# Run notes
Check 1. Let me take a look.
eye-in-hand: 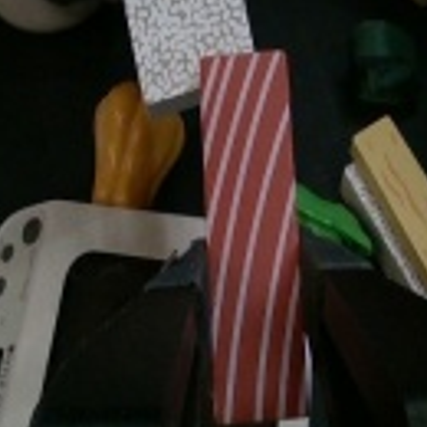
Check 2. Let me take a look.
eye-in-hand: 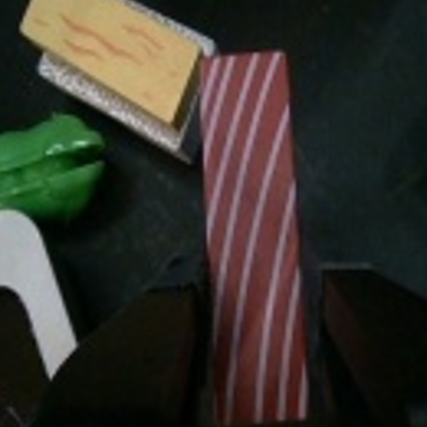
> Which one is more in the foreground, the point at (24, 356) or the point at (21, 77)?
point at (24, 356)
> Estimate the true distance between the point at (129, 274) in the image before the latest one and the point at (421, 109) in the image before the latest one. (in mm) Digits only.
196
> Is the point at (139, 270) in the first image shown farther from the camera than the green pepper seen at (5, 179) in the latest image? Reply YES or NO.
YES
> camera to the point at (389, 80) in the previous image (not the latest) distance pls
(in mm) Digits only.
309
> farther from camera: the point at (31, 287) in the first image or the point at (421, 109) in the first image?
point at (421, 109) in the first image
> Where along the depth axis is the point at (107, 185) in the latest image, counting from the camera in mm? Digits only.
219
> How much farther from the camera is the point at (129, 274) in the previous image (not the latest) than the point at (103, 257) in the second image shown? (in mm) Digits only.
54
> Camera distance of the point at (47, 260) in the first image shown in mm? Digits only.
274
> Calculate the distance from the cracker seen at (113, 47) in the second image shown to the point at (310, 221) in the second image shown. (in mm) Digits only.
90
